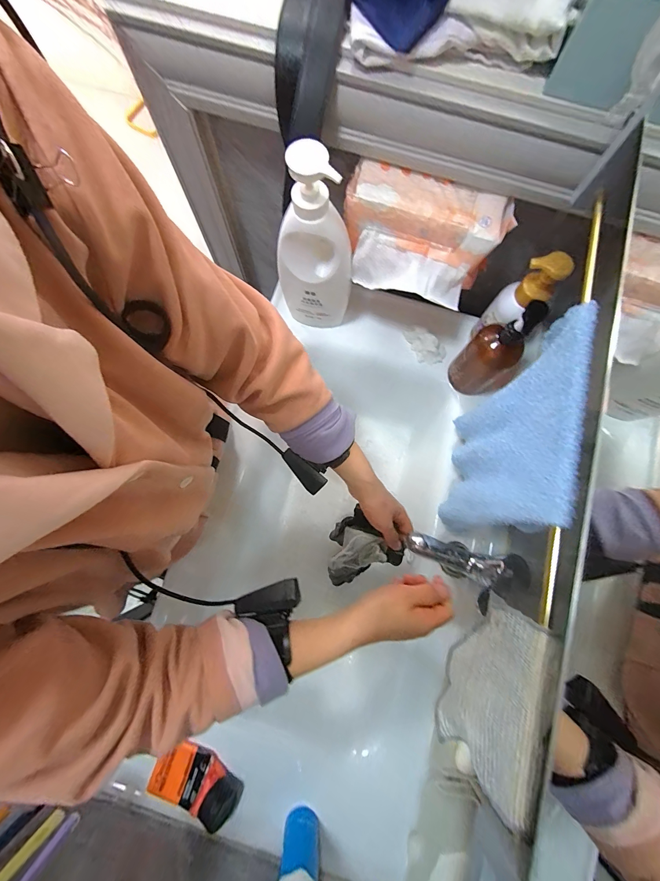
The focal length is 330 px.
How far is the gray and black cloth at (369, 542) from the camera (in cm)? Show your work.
Edges: (357, 505), (357, 576)
Actual size: about 12.2 cm
Size in pixels = 576 - 505 = 71 px
Distance = focal length * actual size / size in pixels = 330 * 12.2 / 71 = 56.7 cm
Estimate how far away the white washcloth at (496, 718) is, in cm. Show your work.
Edges: (533, 619), (498, 817)
Actual size: about 17.1 cm
Size in pixels = sqrt((533 - 498)^2 + (817 - 619)^2) = 201 px
Distance = focal length * actual size / size in pixels = 330 * 17.1 / 201 = 28.1 cm
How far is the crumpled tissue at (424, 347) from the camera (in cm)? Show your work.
Edges: (413, 327), (438, 363)
Actual size: about 8.1 cm
Size in pixels = sqrt((438 - 413)^2 + (363 - 327)^2) = 44 px
Distance = focal length * actual size / size in pixels = 330 * 8.1 / 44 = 60.8 cm
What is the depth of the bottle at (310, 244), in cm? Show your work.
Edges: (315, 139), (314, 327)
Actual size: about 28.0 cm
Size in pixels = sqrt((315 - 314)^2 + (327 - 139)^2) = 188 px
Distance = focal length * actual size / size in pixels = 330 * 28.0 / 188 = 49.1 cm
